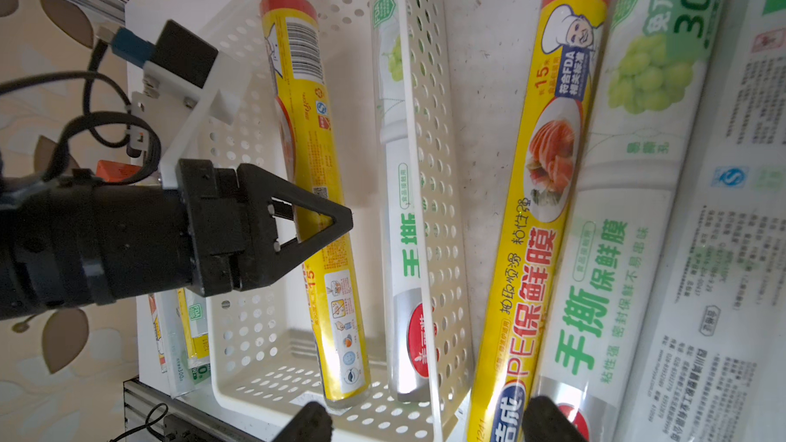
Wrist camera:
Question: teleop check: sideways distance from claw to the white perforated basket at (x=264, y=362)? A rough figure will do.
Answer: left 168 mm

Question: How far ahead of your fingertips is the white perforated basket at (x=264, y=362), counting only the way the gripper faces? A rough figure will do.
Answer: 174 mm

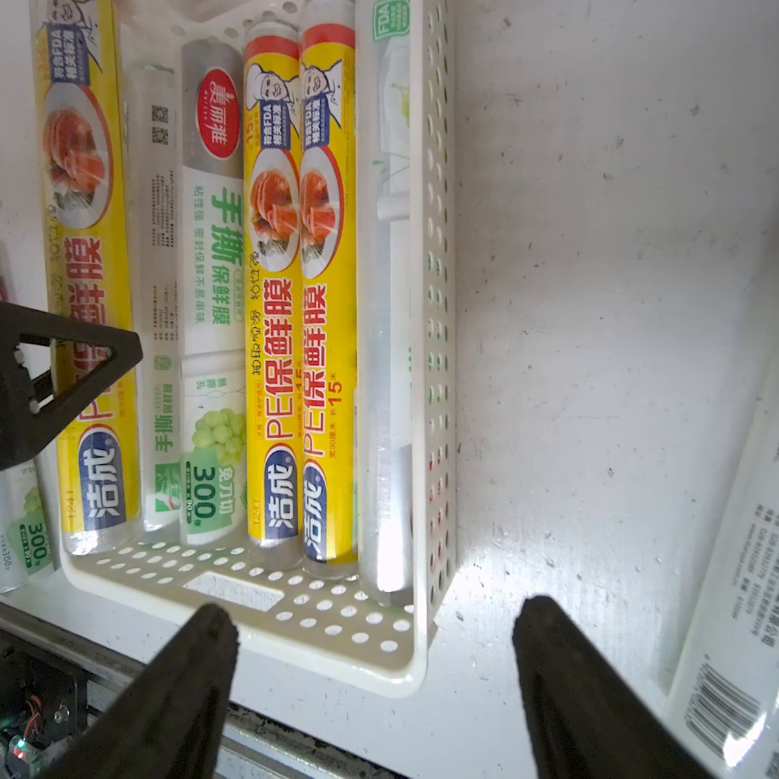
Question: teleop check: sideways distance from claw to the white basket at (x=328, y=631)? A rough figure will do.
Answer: left 17 mm

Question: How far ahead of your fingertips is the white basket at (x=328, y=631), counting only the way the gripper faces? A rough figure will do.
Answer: 80 mm

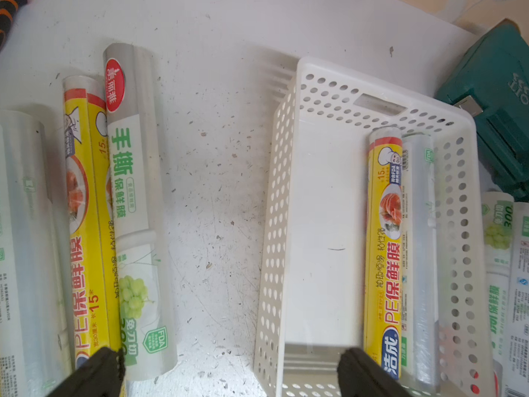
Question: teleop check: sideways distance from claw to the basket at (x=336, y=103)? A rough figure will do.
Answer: right 131 mm

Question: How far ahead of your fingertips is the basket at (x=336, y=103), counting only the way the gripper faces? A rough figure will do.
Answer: 272 mm

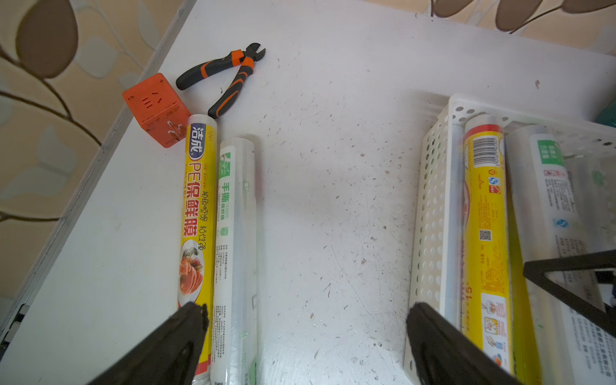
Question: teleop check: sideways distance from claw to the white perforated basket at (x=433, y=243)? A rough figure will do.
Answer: right 147 mm

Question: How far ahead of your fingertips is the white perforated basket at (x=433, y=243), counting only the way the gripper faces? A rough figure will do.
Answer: 135 mm

